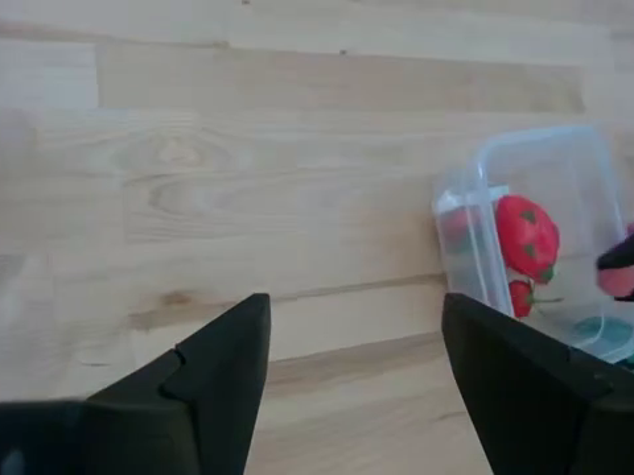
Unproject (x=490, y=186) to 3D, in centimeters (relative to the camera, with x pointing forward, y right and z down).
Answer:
(38.1, 15.6, -4.6)

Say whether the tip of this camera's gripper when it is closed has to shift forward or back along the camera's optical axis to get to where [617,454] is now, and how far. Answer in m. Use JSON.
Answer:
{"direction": "back", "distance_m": 0.058}

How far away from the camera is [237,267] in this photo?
31.0 centimetres

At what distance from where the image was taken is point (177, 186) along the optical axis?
0.302 m

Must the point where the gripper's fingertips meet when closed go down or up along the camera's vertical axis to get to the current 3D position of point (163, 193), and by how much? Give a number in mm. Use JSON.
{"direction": "up", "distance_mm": 51}

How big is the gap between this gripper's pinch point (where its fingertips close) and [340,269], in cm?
22.4

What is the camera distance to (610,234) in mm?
316

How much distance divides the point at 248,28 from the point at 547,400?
1.088ft

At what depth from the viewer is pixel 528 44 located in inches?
16.08

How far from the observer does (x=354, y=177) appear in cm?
34.3

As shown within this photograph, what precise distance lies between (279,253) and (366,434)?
15.6 cm

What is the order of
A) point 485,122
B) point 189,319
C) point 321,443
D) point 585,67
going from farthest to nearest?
1. point 585,67
2. point 485,122
3. point 321,443
4. point 189,319

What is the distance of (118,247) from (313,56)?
0.678 ft

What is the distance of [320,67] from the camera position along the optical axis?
34.1 centimetres

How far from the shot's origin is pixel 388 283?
13.55 inches

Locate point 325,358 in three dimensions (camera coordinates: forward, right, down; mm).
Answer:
(324, 7, 92)

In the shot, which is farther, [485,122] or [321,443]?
[485,122]

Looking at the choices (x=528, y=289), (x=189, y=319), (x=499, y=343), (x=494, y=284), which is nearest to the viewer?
(x=499, y=343)

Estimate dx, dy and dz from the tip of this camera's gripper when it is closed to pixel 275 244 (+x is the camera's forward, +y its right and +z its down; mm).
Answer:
(210, -42, -15)

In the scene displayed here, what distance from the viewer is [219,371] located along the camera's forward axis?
69 millimetres

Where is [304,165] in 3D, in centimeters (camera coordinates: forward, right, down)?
(33.1, -1.0, -5.5)

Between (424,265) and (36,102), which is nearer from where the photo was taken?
(36,102)

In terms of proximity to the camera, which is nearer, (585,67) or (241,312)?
(241,312)

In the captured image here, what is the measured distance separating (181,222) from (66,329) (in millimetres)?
100

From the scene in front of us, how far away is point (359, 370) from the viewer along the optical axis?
0.331 meters

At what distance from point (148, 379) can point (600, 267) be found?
30.4 centimetres

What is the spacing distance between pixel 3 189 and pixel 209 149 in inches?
5.18
